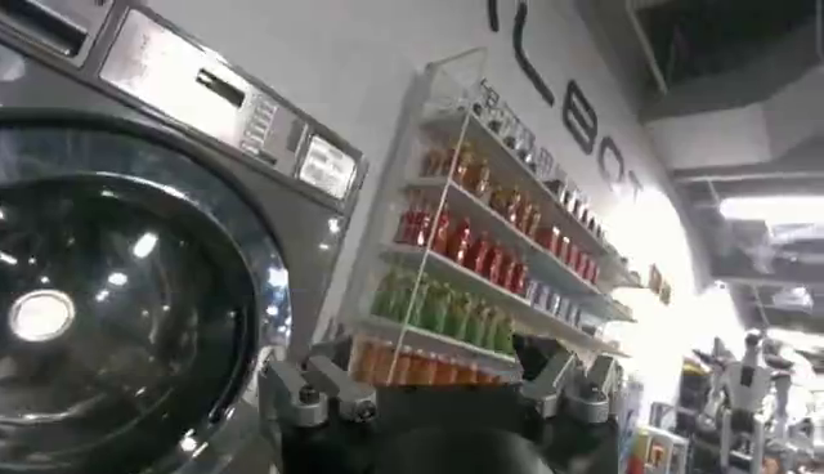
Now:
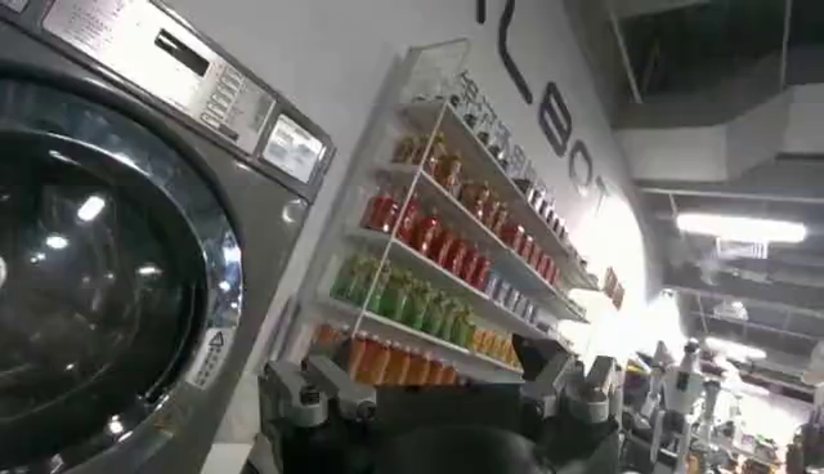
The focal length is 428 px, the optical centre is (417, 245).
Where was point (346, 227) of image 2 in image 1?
[381, 244]
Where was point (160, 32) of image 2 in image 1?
[200, 71]
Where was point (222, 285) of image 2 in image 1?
[270, 308]
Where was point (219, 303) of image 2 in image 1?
[268, 326]
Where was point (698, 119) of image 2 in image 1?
[731, 100]
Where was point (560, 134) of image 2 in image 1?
[586, 132]
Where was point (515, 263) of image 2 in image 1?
[553, 266]
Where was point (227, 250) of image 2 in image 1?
[273, 273]
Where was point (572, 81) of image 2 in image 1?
[593, 78]
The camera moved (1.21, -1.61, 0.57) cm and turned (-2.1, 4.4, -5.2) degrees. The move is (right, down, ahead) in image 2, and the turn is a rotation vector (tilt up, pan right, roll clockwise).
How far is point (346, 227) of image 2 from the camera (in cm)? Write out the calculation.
Match in image 1: (381, 244)
Lens distortion: small
Without the rotation = (381, 244) rotated by (2.1, -4.4, 5.2) degrees = (349, 223)
Disparity in y = 223 - 227 = -4 px, too small to triangulate
Estimated depth ≈ 203.2 cm
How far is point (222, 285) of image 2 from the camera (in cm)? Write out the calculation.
Match in image 1: (270, 308)
Lens distortion: small
Without the rotation = (270, 308) rotated by (2.1, -4.4, 5.2) degrees = (228, 278)
Disparity in y = 278 - 285 = -7 px, too small to triangulate
Estimated depth ≈ 71.1 cm
